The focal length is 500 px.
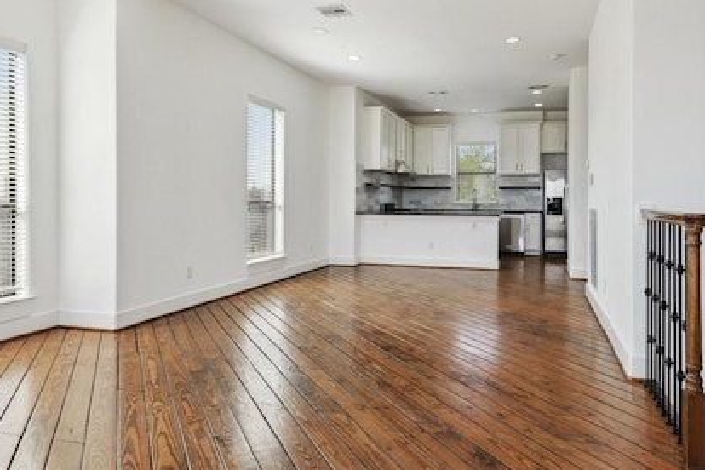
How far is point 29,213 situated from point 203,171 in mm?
1437

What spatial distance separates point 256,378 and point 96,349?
138 centimetres

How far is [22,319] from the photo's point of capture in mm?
4092

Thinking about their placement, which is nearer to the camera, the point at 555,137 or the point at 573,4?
the point at 573,4

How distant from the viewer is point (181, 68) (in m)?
4.65

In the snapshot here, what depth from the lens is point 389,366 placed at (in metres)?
3.12

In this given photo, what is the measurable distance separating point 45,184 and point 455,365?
3.44 metres

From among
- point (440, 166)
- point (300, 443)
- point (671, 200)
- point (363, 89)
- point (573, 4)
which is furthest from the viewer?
point (440, 166)

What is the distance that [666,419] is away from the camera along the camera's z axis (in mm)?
2218

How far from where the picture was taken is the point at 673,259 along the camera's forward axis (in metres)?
2.23

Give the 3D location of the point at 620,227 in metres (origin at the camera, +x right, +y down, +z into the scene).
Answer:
(1.78, -0.05, 3.12)

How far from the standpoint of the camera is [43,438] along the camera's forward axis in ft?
7.76

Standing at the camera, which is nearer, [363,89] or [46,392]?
[46,392]

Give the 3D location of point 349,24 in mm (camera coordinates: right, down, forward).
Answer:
(-8, -2113, 4860)

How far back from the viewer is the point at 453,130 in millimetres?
9702

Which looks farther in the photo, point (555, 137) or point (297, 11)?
point (555, 137)

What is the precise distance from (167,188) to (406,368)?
2767 mm

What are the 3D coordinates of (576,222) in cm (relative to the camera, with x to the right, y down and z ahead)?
(310, -18, 655)

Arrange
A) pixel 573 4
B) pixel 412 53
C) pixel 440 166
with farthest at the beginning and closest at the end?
1. pixel 440 166
2. pixel 412 53
3. pixel 573 4

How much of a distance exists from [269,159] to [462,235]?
3108 mm

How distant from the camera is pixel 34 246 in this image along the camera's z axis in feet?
13.6

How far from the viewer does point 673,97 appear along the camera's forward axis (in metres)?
2.55

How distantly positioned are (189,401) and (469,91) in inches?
253
